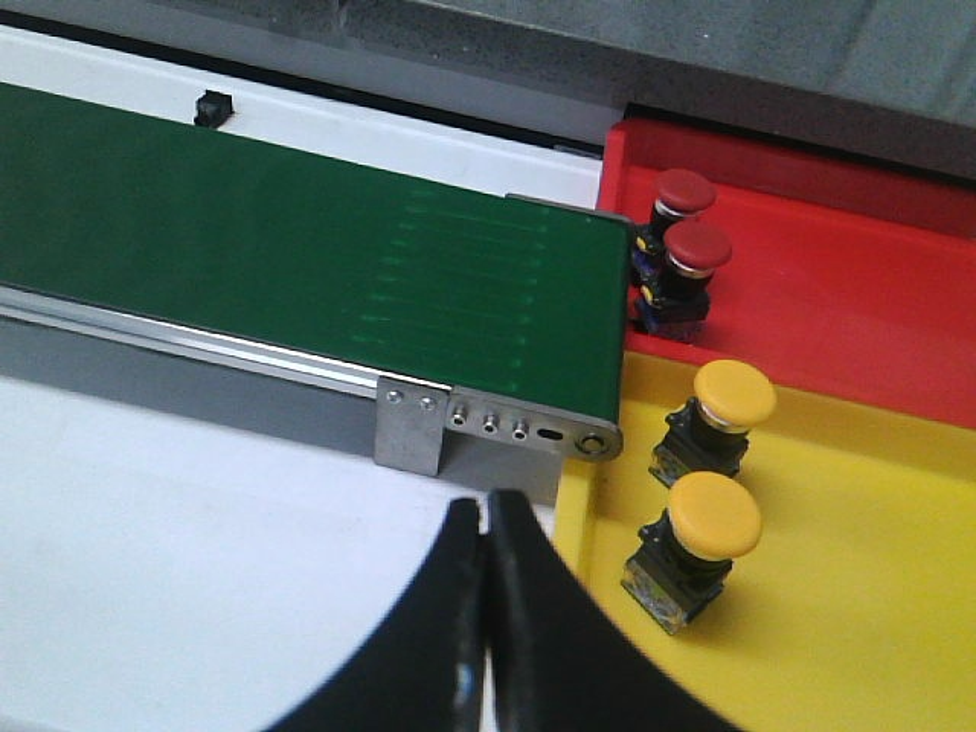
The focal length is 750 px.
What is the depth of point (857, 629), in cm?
35.5
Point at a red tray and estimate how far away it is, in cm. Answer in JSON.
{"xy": [848, 304], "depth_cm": 51.6}
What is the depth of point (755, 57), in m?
0.548
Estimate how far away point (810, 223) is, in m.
0.576
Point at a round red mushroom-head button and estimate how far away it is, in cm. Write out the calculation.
Location: (687, 191)
Endpoints: (658, 191), (714, 191)
Size in the image = 714 - 658 = 56 px
Physical size ≈ 3.4 cm
Depth = focal length · physical size / size in the image = 750 · 3.4 / 56 = 45.5 cm
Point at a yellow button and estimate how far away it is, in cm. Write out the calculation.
Location: (717, 522)
Endpoints: (670, 515), (760, 515)
Size in the image = 760 - 670 = 90 px
Physical size ≈ 3.6 cm
Depth = focal length · physical size / size in the image = 750 · 3.6 / 90 = 30.0 cm
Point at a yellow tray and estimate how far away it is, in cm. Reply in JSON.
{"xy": [842, 626], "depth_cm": 35.5}
